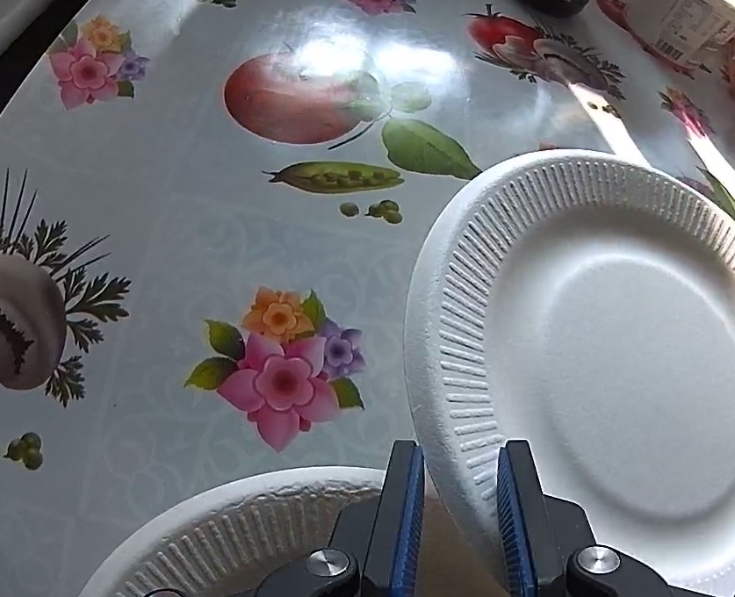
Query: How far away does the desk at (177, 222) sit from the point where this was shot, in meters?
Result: 0.199 m
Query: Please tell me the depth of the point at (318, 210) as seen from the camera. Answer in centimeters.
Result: 21.5 cm
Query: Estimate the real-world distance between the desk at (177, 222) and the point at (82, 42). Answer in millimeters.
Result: 115 mm
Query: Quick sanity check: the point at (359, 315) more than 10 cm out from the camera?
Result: yes
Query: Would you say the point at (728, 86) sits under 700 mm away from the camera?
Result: yes
